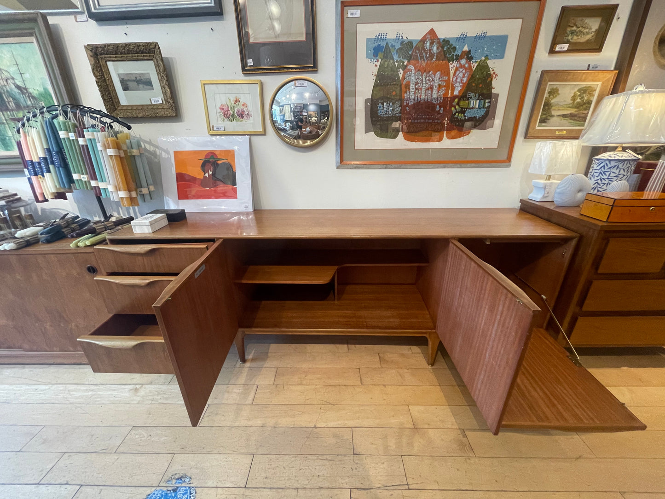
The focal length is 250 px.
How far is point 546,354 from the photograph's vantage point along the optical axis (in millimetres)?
1056

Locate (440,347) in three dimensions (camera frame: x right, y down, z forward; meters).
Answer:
(0.61, 0.55, 1.39)

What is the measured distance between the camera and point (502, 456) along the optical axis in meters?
0.90

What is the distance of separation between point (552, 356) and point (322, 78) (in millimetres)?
1668

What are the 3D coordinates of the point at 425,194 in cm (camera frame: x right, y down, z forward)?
(55, -32, 147)

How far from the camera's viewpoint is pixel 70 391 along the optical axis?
117 centimetres

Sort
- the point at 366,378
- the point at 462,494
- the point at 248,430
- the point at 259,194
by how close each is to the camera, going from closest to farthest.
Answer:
the point at 462,494
the point at 248,430
the point at 366,378
the point at 259,194

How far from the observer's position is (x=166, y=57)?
4.15 feet

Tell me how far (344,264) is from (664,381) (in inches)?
62.7

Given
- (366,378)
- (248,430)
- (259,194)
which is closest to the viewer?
(248,430)

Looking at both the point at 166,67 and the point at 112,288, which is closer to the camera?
the point at 112,288

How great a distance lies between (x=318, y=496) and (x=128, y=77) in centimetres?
202

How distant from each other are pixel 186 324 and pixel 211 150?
104 cm

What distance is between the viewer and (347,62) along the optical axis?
4.04 feet

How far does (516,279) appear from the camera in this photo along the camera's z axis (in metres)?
1.40

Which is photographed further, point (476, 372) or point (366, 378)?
point (366, 378)

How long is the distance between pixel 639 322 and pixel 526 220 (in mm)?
635

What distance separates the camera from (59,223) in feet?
4.03

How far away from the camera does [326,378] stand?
1196mm

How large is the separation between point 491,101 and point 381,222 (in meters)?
0.86

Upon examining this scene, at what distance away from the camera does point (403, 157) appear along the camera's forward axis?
4.56 feet

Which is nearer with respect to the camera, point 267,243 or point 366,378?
point 366,378

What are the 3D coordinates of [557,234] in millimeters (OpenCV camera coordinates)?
(914, -59, 1004)
